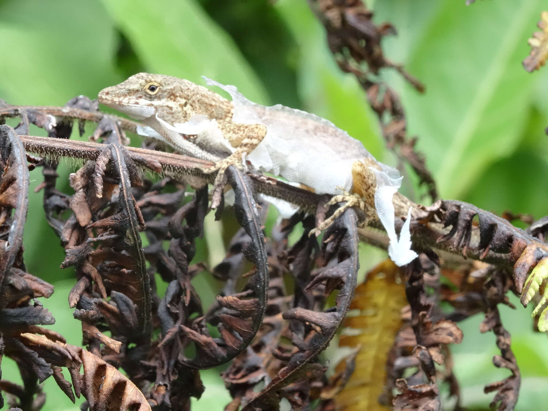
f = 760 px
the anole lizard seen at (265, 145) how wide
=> Probably around 1.1 cm.
